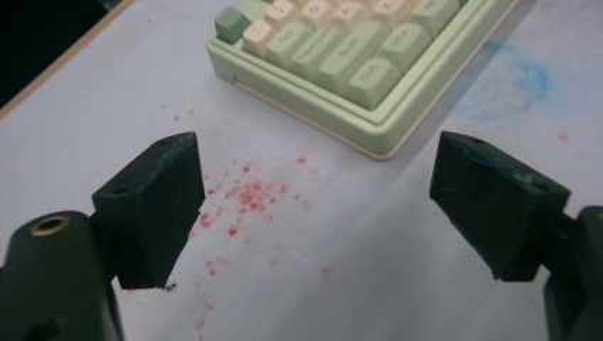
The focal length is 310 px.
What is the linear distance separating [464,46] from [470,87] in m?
0.02

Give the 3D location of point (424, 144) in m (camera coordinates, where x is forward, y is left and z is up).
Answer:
(0.141, -0.056, 0.012)

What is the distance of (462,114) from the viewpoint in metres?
0.14

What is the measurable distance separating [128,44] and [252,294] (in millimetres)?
294

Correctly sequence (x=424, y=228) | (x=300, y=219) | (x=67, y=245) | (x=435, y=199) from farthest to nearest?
(x=300, y=219)
(x=424, y=228)
(x=435, y=199)
(x=67, y=245)

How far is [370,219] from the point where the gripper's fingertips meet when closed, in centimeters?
4.4

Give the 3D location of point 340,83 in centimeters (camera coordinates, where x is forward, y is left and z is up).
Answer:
(14.2, -1.8, 4.0)

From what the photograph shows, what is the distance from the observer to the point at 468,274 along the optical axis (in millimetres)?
110

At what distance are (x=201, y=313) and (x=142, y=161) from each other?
87 millimetres

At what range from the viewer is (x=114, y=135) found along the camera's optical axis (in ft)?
0.77

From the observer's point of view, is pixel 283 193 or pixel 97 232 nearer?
pixel 97 232

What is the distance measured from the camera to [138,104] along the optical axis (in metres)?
0.25

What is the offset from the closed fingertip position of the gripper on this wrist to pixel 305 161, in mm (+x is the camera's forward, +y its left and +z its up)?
(53, 3, 0)

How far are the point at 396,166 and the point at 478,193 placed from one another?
6.0cm

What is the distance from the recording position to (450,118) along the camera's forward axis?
0.14m

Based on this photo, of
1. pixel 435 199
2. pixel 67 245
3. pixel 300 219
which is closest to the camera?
pixel 67 245

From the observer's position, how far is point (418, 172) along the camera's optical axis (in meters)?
0.14

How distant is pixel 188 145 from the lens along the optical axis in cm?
9.4

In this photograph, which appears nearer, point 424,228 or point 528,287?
point 528,287

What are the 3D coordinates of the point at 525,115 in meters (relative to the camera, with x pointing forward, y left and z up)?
(0.131, -0.096, 0.024)

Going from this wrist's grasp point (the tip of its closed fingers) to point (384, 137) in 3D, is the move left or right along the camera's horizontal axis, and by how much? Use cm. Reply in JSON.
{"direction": "right", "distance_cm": 3.1}

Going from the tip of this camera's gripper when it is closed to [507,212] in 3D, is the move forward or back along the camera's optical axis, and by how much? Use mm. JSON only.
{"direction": "back", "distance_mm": 34}

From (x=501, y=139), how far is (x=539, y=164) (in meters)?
0.02

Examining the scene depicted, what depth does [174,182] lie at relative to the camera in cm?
8.4

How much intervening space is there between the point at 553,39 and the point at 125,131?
26.9cm

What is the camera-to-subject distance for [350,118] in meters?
0.14

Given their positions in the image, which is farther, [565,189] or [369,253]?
[369,253]
